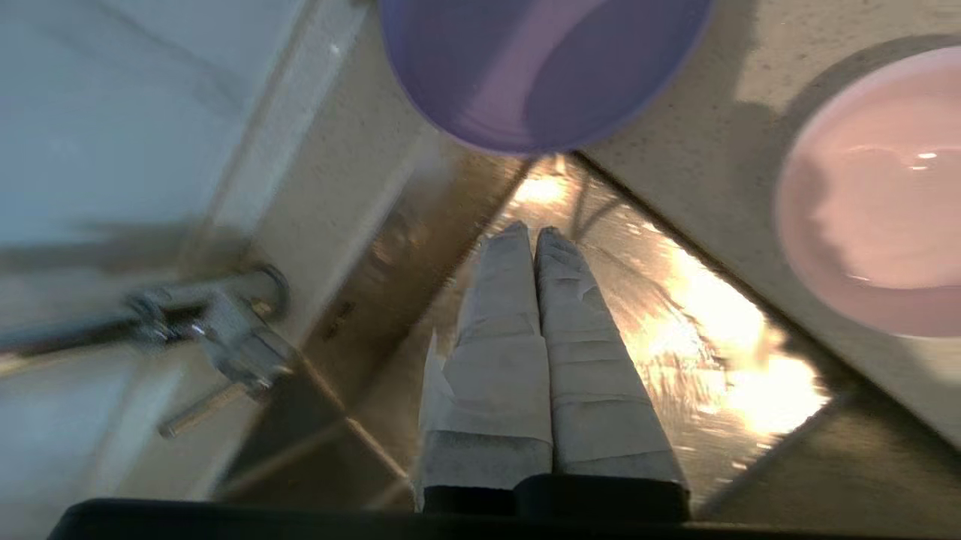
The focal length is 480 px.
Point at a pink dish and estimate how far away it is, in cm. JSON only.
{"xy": [878, 196], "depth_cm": 25.0}
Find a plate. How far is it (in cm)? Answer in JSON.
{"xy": [541, 67], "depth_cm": 30.2}
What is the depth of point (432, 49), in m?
0.317
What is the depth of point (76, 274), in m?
0.327
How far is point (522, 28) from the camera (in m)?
0.304
